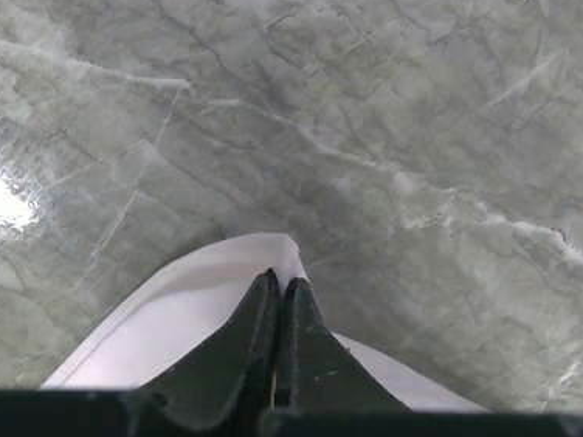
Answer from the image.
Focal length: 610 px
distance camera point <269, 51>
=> 16.9 cm
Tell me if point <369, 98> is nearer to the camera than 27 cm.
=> Yep
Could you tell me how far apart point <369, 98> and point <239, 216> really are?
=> 5.2 cm
